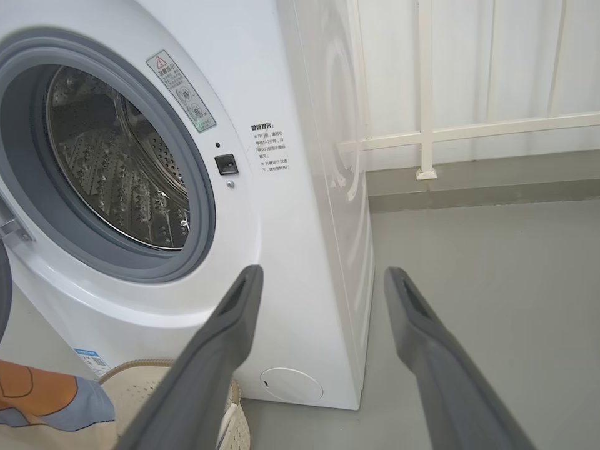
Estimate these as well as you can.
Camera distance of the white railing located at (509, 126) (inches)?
The depth is 37.4 in.
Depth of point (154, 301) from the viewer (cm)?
I'd say 49.1 cm.
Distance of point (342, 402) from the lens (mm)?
I'd say 475 mm.
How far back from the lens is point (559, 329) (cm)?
Maybe 54.1 cm.
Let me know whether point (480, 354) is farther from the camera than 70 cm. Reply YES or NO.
NO
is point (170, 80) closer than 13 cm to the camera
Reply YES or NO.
NO
